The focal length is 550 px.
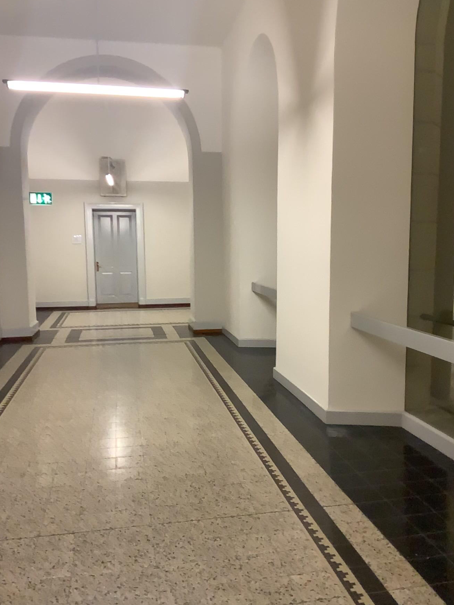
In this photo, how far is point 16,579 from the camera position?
2559 mm

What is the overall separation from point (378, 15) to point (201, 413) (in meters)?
3.58

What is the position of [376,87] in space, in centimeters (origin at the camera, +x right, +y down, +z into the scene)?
(118, -170, 437)

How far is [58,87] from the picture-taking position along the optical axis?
482 cm

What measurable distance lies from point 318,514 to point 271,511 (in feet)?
0.87

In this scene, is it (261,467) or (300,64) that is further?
(300,64)

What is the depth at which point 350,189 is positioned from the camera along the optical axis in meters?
4.50

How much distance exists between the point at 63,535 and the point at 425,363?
3.29 meters

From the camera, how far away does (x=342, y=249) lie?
4577mm

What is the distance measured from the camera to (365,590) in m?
2.45

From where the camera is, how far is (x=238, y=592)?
246cm

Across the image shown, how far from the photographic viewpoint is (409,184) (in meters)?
4.55

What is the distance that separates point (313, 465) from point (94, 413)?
209cm

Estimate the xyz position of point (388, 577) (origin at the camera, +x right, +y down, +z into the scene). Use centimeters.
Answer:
(74, 126, 255)

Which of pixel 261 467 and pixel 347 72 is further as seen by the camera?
pixel 347 72

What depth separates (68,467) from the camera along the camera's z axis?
3.79 metres

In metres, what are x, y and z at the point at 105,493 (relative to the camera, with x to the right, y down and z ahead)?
(-0.75, 1.18, 3.40)

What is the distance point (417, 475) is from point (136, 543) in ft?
6.21

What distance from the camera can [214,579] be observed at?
2546mm

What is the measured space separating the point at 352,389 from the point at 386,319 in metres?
0.68

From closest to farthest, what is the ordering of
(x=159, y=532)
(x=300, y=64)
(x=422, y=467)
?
(x=159, y=532) < (x=422, y=467) < (x=300, y=64)

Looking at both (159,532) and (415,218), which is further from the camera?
(415,218)

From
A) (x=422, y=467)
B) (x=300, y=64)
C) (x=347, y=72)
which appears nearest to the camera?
(x=422, y=467)
